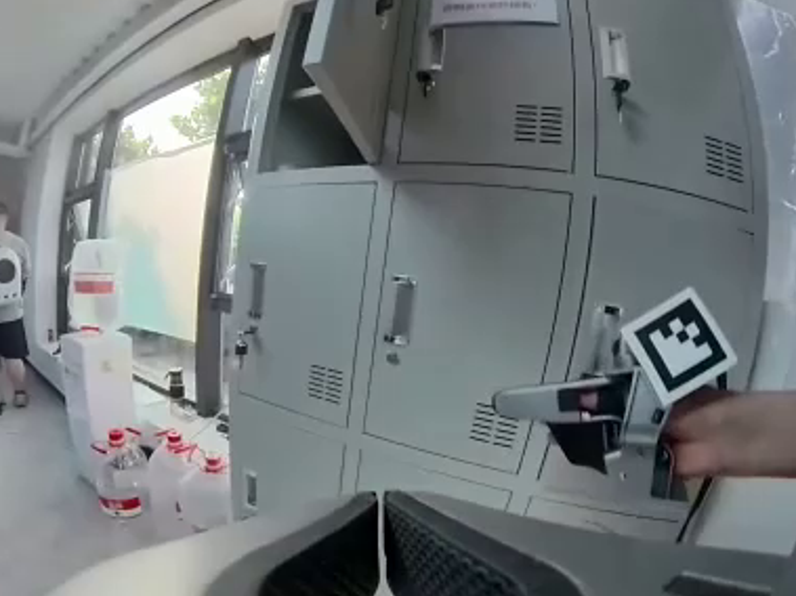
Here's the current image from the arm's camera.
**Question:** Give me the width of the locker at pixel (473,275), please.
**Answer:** 25.5 cm

